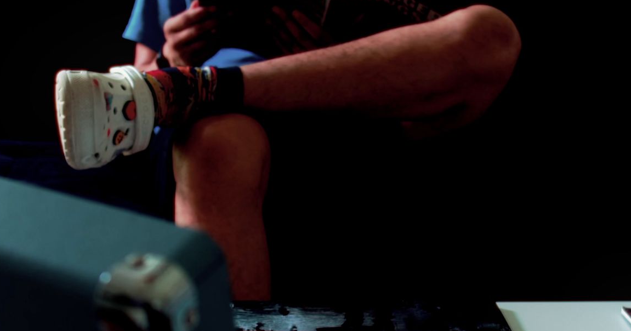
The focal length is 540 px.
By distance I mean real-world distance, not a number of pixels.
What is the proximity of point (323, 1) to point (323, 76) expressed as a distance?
7.9 inches

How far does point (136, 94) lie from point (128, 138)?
63 millimetres

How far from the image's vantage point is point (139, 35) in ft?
3.83

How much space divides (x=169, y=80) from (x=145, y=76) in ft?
0.11

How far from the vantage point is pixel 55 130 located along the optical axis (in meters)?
1.25

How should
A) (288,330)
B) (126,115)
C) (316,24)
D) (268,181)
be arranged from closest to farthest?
(288,330), (126,115), (268,181), (316,24)

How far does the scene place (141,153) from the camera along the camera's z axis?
0.97 metres

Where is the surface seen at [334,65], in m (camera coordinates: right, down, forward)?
(0.03, -0.16, 0.84)

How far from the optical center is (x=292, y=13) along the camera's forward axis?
0.99m

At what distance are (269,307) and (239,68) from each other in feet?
1.21

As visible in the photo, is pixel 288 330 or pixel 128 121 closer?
pixel 288 330

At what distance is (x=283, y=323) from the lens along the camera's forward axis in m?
0.60

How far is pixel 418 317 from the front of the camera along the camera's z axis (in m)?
0.62

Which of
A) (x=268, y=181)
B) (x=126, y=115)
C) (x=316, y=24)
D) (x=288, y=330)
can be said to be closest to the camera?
(x=288, y=330)

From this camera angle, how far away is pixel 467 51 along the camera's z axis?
842 millimetres

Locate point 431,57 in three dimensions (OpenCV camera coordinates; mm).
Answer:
(181, -170, 837)

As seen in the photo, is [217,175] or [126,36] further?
[126,36]

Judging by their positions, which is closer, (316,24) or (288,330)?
(288,330)

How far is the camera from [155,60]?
3.78 ft

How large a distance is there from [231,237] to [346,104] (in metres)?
0.28

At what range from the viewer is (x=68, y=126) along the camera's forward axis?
0.65m

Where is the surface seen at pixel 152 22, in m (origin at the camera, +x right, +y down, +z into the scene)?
(-0.35, -0.31, 1.19)
